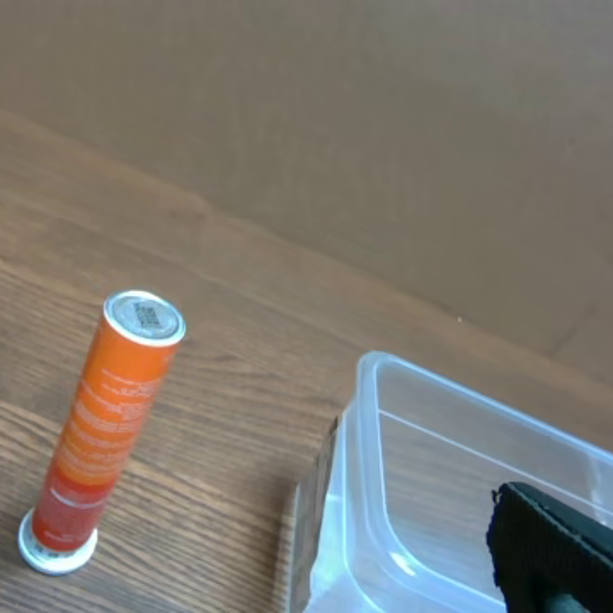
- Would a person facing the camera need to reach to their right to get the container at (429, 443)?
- No.
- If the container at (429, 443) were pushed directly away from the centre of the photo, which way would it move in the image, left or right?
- Right.
